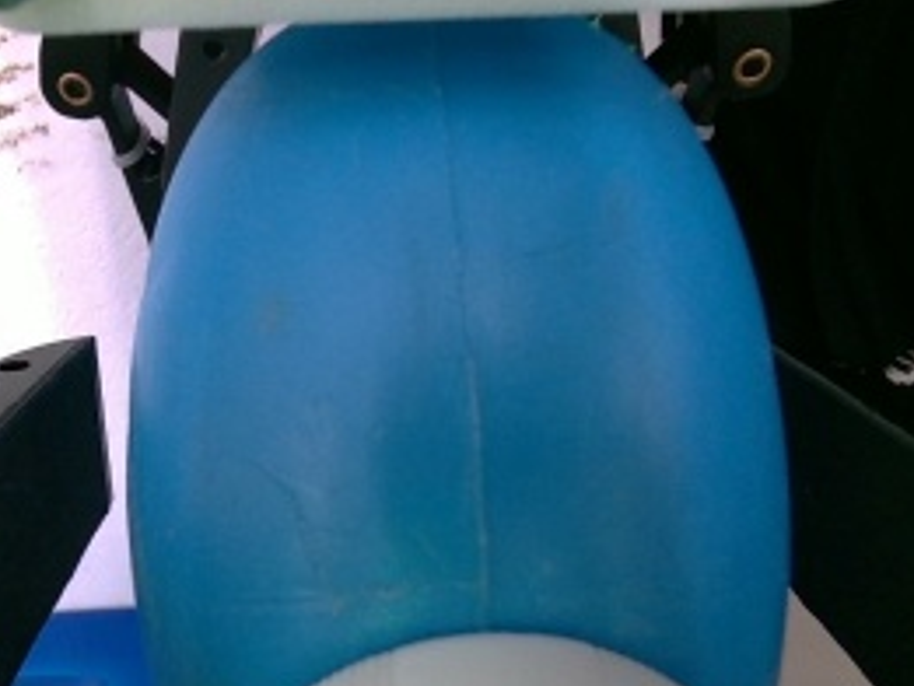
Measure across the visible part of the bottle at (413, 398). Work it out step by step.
Real span ≈ 5.8 cm
Edge pixels: (134, 398), (775, 398)
Span in pixels = 775 − 134 = 641 px
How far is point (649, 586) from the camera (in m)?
0.062
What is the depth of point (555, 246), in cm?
6.3
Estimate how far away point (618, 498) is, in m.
0.061
